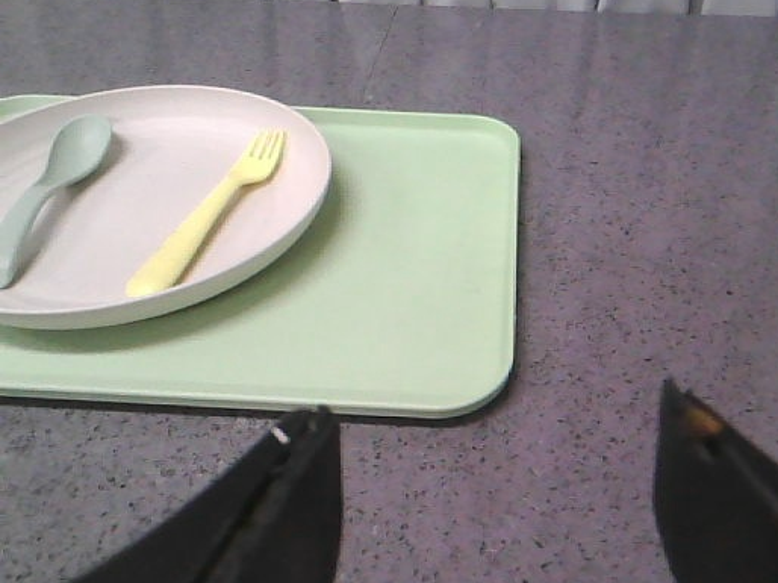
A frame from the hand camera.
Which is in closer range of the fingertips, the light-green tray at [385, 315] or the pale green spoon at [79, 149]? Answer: the light-green tray
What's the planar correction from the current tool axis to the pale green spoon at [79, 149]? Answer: left by 25.5 centimeters; down by 3.2 centimeters
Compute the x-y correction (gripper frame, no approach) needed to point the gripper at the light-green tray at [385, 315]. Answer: left by 5.3 centimeters; down by 9.1 centimeters
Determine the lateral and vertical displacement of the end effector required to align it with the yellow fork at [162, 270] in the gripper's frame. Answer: left by 17.2 centimeters; down by 7.6 centimeters
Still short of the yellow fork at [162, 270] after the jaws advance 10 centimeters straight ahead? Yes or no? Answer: yes
